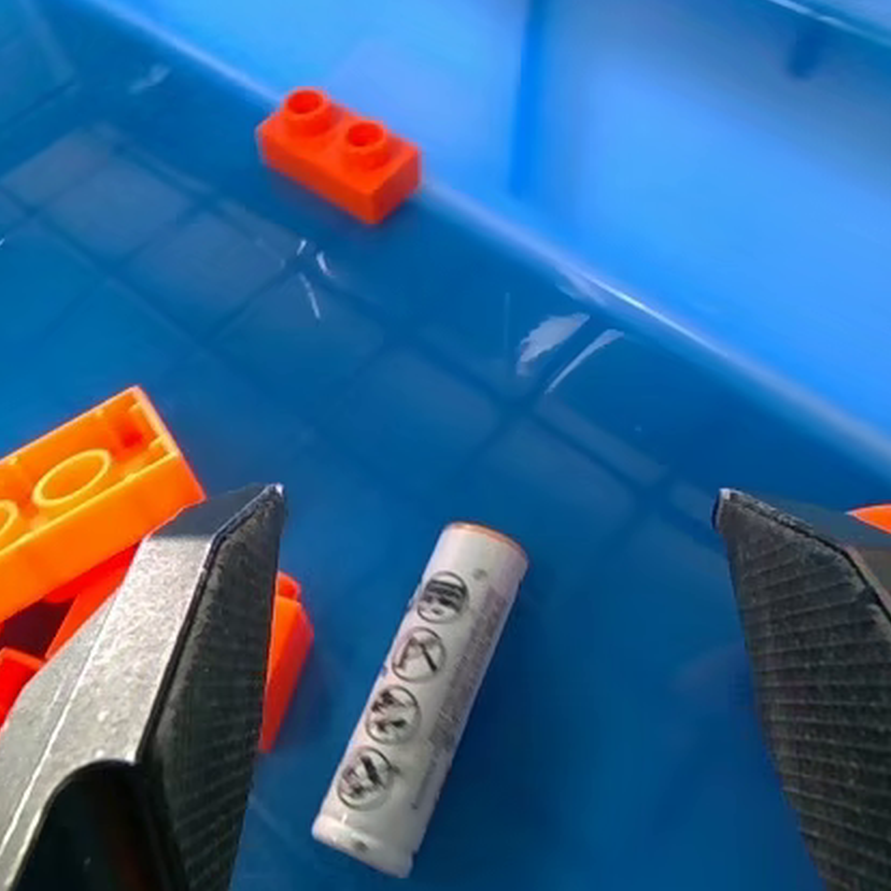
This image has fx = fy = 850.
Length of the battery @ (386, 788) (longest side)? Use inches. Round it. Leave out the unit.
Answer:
2
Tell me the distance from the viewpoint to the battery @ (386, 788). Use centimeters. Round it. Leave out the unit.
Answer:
12
